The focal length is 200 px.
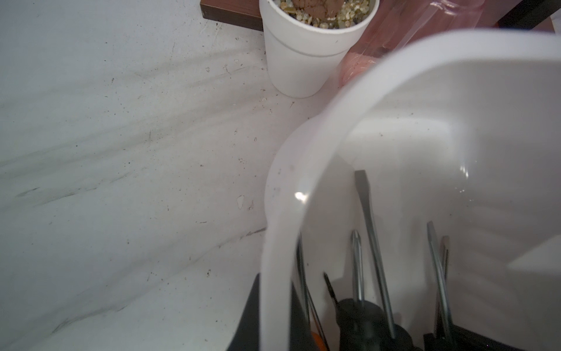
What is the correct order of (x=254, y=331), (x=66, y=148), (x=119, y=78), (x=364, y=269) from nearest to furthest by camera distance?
(x=254, y=331) < (x=364, y=269) < (x=66, y=148) < (x=119, y=78)

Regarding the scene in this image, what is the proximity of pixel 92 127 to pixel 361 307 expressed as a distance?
27.1 centimetres

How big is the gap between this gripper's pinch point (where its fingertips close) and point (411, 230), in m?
0.100

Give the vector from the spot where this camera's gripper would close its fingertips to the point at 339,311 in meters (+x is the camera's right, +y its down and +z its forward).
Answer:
(0.038, 0.030, 0.027)

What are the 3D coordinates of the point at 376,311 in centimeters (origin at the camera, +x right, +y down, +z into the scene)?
(6.0, 7.8, 11.8)

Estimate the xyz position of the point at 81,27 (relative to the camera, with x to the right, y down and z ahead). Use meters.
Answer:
(-0.223, -0.156, 0.222)

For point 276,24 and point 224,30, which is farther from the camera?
point 224,30

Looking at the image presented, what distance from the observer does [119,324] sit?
15.3 centimetres

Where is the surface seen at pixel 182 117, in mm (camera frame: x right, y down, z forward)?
(-99, -55, 204)

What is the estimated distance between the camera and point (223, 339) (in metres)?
0.157

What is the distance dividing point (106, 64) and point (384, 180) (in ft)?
0.959

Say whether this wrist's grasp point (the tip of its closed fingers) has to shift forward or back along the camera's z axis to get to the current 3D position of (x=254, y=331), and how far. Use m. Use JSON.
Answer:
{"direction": "back", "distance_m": 0.030}

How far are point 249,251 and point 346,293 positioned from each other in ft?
0.281

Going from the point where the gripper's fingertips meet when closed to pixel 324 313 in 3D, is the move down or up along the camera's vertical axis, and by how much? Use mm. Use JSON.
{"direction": "down", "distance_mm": 33}

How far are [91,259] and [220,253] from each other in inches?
4.12

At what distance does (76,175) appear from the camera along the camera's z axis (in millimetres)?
179

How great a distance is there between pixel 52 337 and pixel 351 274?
0.224m

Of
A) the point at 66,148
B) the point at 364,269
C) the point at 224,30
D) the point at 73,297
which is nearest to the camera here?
the point at 364,269

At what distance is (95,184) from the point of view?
0.178m

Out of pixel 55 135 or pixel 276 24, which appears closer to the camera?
pixel 276 24

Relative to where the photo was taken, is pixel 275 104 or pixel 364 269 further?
pixel 275 104

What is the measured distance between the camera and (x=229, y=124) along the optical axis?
0.208 metres

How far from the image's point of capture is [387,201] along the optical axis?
12.8 centimetres

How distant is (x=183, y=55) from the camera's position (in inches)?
8.86

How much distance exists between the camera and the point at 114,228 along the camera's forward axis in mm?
170

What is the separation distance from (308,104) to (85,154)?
22.7cm

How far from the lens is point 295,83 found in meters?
0.200
